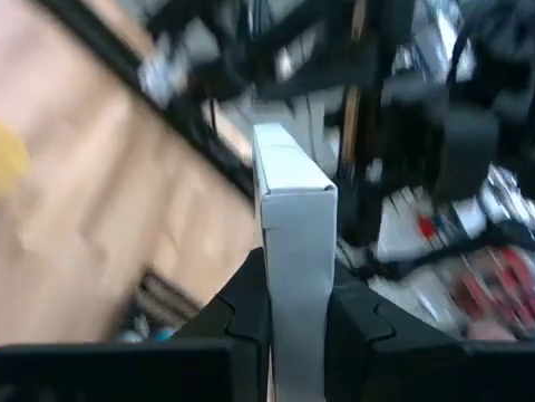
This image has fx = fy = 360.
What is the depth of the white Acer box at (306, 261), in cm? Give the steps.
Real size ~ 1.4 cm
Opposite edges: (266, 263), (333, 260)
Size in pixels = sqrt((333 - 266)**2 + (263 - 260)**2) = 67 px
Distance from the camera = focal length * real size / size in pixels = 360 * 1.4 / 67 = 7.5 cm
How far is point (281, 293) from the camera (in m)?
0.078
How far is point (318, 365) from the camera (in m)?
0.086
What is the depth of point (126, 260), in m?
0.435
